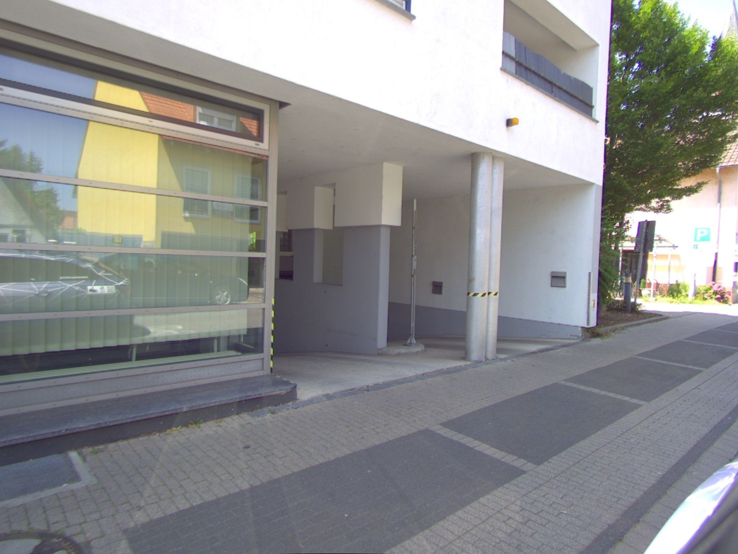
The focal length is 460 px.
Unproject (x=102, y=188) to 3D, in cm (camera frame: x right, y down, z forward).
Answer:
(-234, -74, 384)

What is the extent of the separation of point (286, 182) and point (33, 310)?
21.8 ft

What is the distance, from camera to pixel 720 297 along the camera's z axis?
19226 millimetres

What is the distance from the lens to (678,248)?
21.2 m

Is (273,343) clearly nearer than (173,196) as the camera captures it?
No

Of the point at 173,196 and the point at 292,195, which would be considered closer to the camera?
the point at 173,196

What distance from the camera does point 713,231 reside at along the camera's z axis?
19.8m

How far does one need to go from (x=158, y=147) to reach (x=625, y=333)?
31.5ft

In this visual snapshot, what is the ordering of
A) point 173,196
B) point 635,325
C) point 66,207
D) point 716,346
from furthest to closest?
point 635,325, point 716,346, point 173,196, point 66,207

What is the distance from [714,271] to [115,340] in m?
23.3

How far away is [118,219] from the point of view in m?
3.92

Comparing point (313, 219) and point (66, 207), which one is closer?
point (66, 207)

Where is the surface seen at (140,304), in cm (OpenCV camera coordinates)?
(-216, 26, 419)

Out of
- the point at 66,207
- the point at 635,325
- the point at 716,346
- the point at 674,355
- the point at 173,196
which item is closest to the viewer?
the point at 66,207

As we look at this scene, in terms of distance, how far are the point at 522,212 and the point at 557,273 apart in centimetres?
152

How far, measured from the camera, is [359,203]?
8.16 metres

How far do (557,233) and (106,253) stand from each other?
8.57 metres

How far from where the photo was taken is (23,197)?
11.4ft

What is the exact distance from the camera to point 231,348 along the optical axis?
11.9 m

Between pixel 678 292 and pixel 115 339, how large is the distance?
867 inches

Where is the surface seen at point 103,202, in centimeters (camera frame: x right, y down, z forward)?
(-230, -62, 380)

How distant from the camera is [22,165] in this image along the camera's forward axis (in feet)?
11.3

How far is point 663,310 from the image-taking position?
15258mm
